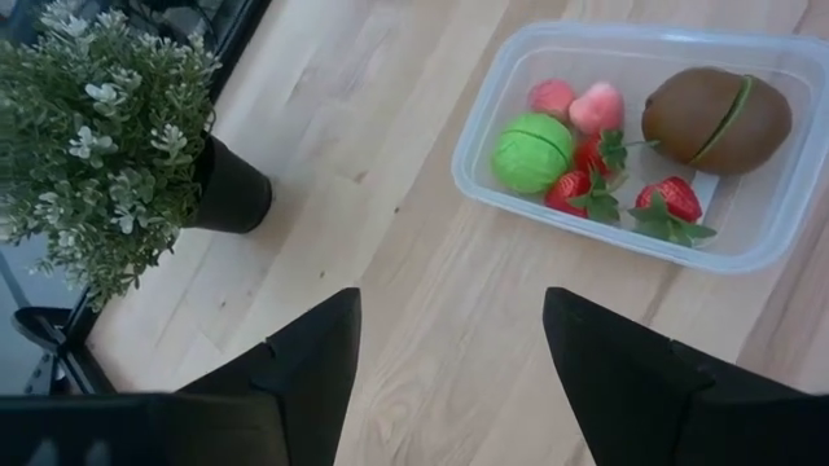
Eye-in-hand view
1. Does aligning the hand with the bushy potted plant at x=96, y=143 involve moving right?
No
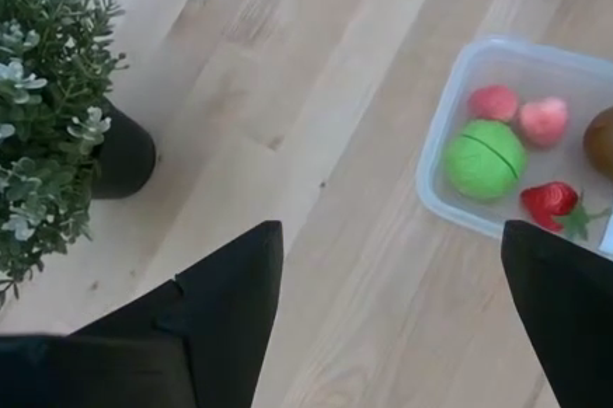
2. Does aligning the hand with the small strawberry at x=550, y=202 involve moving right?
Yes
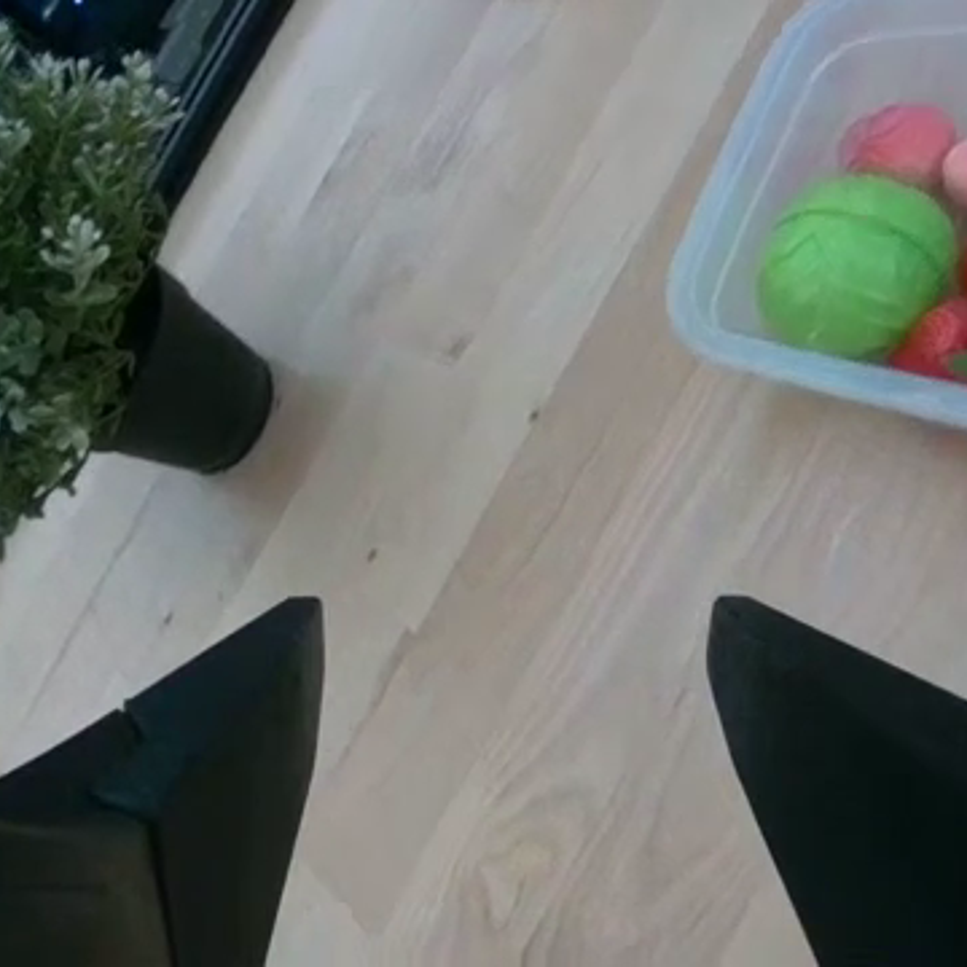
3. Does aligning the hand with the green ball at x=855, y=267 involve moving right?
Yes
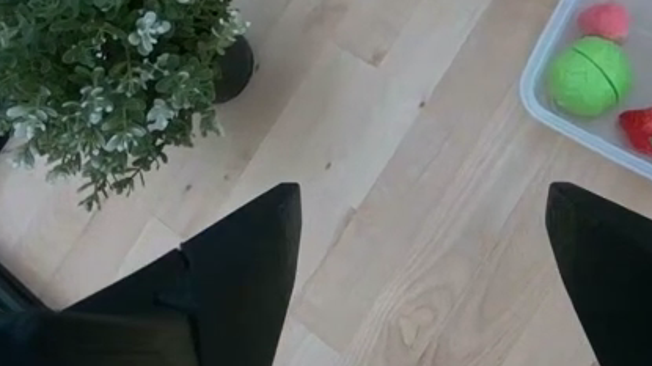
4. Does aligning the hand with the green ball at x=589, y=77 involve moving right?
Yes
